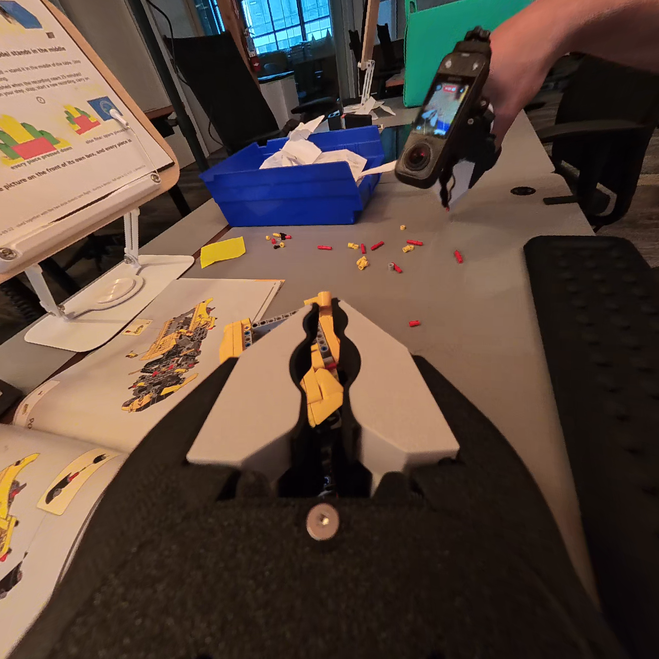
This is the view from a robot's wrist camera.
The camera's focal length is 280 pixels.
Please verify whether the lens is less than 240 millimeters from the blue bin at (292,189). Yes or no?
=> no
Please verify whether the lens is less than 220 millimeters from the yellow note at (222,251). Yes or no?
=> no
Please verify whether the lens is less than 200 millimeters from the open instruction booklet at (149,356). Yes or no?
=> no
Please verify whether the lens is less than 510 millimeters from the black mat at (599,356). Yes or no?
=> yes
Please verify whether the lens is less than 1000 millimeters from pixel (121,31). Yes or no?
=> no
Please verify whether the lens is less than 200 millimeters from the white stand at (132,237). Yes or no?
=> no
